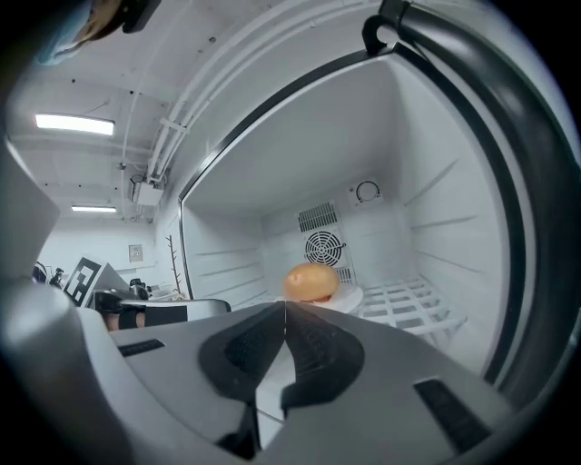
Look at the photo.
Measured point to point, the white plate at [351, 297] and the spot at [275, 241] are 234 mm apart.
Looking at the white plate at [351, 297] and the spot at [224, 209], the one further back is the spot at [224, 209].
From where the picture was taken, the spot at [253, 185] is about 238 mm away.
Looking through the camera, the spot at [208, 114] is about 1410 mm away.
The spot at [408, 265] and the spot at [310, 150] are 263 mm apart.
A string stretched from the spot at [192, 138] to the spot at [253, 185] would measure 2446 mm.
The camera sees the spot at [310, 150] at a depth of 172 mm.
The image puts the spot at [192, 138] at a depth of 1652 mm.
